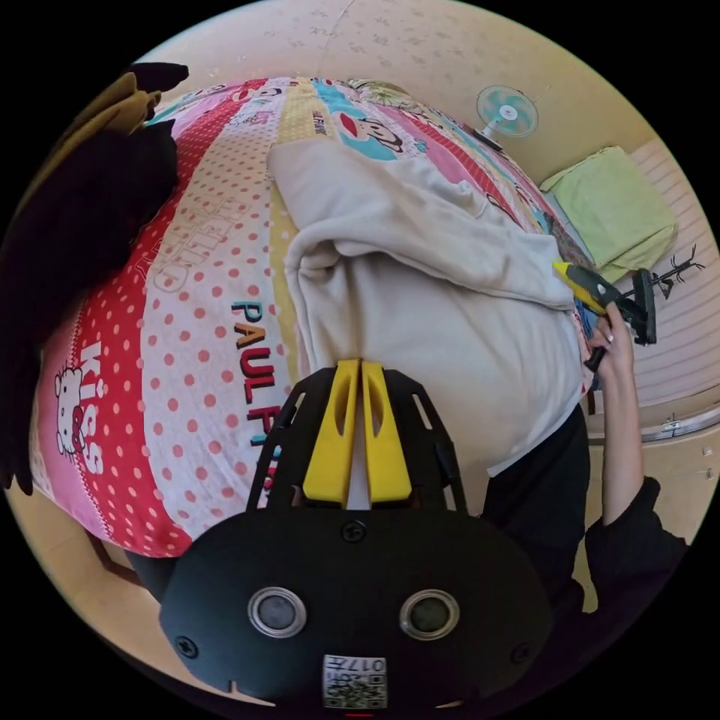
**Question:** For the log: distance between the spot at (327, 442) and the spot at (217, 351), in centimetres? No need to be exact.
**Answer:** It's about 12 centimetres.

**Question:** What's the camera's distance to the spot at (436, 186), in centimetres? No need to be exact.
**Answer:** That's 26 centimetres.

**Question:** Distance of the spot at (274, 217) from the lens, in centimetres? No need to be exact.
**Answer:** About 18 centimetres.

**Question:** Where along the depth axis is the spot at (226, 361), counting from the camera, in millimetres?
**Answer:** Roughly 139 millimetres from the viewpoint.

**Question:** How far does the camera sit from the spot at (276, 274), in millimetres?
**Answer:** Approximately 168 millimetres.

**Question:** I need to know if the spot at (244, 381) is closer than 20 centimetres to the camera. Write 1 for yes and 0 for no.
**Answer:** 1

